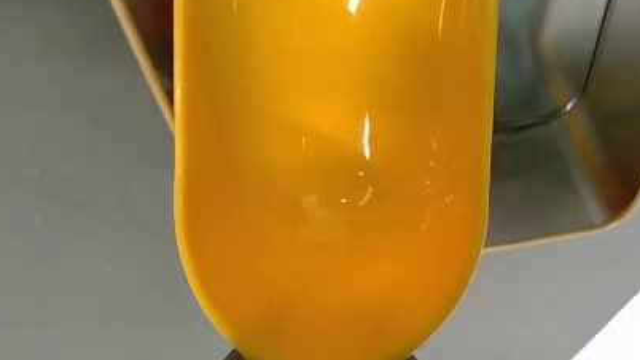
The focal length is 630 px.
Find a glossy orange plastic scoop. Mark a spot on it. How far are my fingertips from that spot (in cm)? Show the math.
Where the fingertips would meet: pixel (324, 348), depth ~ 14.9 cm
Glossy orange plastic scoop: pixel (335, 26), depth ~ 10.3 cm
Forward = object depth - fingertip depth = 10.3 - 14.9 = -4.6 cm
Right of the fingertips ~ 0.3 cm
Down from the fingertips ~ -5.9 cm
Straight-line distance = sqrt(forward**2 + right**2 + down**2) = sqrt((-4.6)**2 + 0.3**2 + (-5.9)**2) = 7.5 cm
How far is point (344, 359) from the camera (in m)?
0.110
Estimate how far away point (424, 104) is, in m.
0.107
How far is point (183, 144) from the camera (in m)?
0.108
